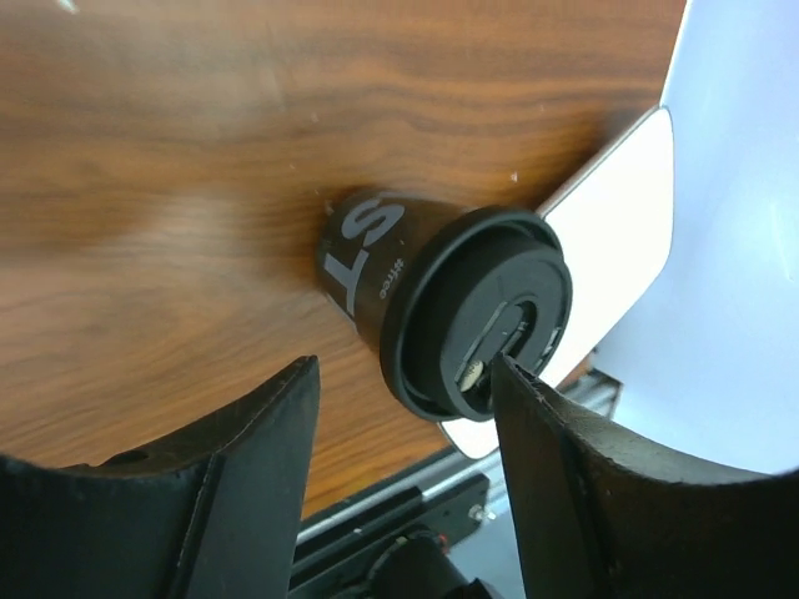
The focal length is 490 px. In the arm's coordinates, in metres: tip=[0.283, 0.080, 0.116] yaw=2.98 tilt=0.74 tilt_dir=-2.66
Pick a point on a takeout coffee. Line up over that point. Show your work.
Takeout coffee: at (425, 293)
Where the gripper would land: (268, 262)
Offset right in the picture ≈ 0.019 m
Offset up in the picture ≈ 0.014 m, ignoring height (the point only appears below the landing spot because of the viewpoint)
Picture right, in the arm's axes = (cos(yaw), sin(yaw)) = (cos(2.98), sin(2.98)) = (-0.987, 0.161)
Picture up, in the arm's axes = (-sin(yaw), cos(yaw)) = (-0.161, -0.987)
Move = offset right * picture right + offset up * picture up = 0.019 * (-0.987, 0.161) + 0.014 * (-0.161, -0.987) = (-0.021, -0.011) m
Goal = tip + move = (0.283, 0.080) + (-0.021, -0.011) = (0.262, 0.069) m
Length of the move = sqrt((-0.021)^2 + (-0.011)^2) = 0.024 m
Already lined up (within 0.02 m)? 0.024 >= 0.02, so no
